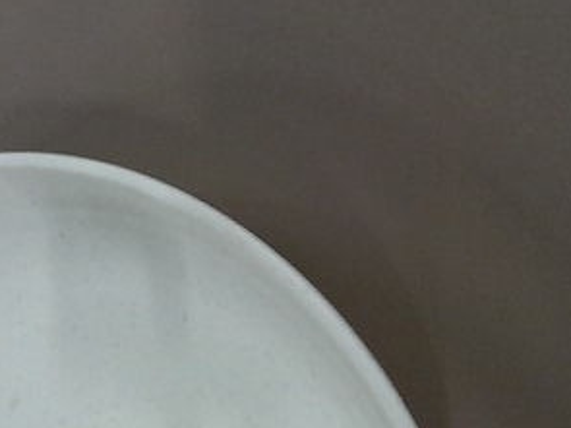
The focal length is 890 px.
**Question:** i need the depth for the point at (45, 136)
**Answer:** Around 0.217 metres.

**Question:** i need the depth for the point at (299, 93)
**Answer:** Around 0.187 metres.

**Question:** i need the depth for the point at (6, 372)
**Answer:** Around 0.224 metres.

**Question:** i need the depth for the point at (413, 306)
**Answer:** Around 0.183 metres.

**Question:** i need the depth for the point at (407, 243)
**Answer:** Around 0.182 metres.

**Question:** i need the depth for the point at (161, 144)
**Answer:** Around 0.203 metres.

